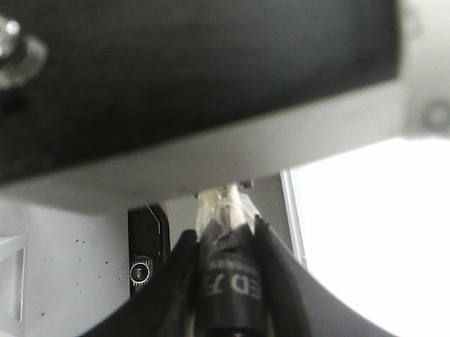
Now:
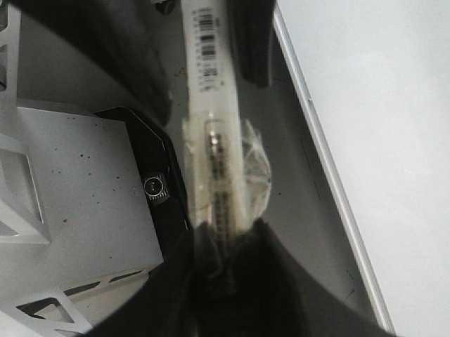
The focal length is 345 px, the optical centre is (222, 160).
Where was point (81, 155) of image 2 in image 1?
[77, 240]
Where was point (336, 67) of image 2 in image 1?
[332, 243]
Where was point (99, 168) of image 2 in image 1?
[90, 254]
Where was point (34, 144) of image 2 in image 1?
[35, 232]
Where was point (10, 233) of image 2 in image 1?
out of view
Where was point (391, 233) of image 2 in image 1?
out of view
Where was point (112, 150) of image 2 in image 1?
[108, 233]
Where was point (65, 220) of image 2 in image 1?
[42, 314]
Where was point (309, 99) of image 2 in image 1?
[303, 260]
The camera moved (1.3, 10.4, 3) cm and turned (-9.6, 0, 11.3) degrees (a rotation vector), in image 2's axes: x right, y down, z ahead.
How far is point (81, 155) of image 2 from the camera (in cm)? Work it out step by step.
In image 1: (77, 240)
Lens distortion: small
With the camera's turn undone = (77, 240) rotated by (9.6, 0, -11.3) degrees = (94, 207)
Shift in y = 207 - 155 = 52 px
Pixels from centre = 207 - 160 = 47 px
Depth = (focal length · move down - pixels from centre · move ahead) / shift = (345 · 10.4 - 47 · 3) / 52 = (3588 - 141) / 52 = 3447 / 52 = 66.3 cm
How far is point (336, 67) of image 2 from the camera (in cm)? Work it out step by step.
In image 1: (332, 243)
Lens distortion: small
With the camera's turn undone = (332, 243) rotated by (9.6, 0, -11.3) degrees = (338, 162)
Shift in y = 162 - 67 = 95 px
Pixels from centre = 162 - 160 = 2 px
Depth = (focal length · move down - pixels from centre · move ahead) / shift = (345 · 10.4 - 2 · 3) / 95 = (3588 - 6) / 95 = 3582 / 95 = 37.7 cm
